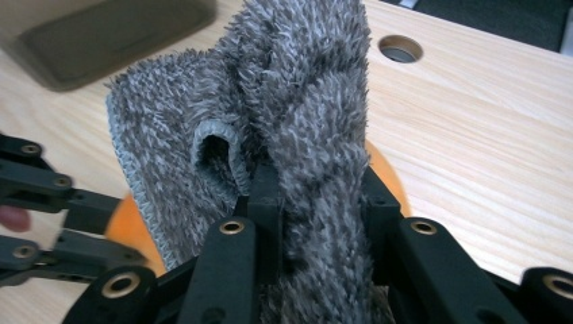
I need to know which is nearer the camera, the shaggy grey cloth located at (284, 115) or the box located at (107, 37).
The shaggy grey cloth

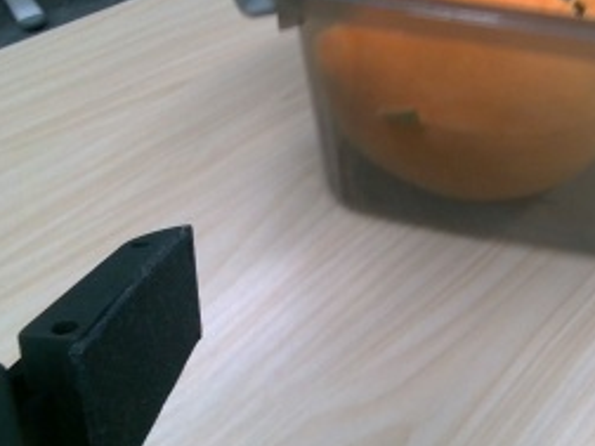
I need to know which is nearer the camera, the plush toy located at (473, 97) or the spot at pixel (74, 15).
The plush toy located at (473, 97)

